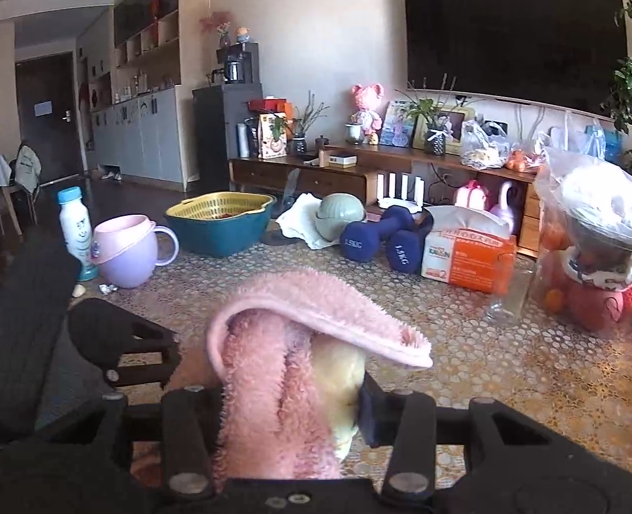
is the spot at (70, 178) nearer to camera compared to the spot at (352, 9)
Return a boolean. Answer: false
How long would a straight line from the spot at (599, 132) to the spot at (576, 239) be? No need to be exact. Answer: 1.4 metres
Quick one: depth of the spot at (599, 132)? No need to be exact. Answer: 1.2 metres
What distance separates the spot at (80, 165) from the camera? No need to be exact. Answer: 4.4 metres
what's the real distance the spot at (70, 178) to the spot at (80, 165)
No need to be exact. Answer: 0.2 metres
